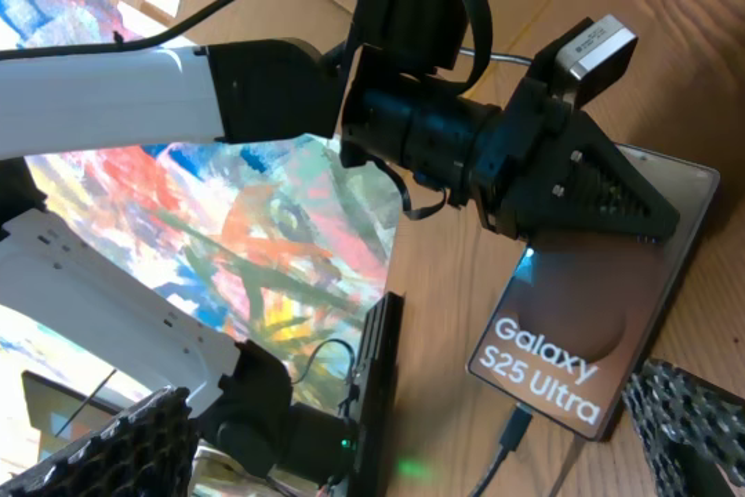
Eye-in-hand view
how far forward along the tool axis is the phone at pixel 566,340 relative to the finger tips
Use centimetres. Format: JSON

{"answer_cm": 12.7}

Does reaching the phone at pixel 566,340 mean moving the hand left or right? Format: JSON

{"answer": "right"}

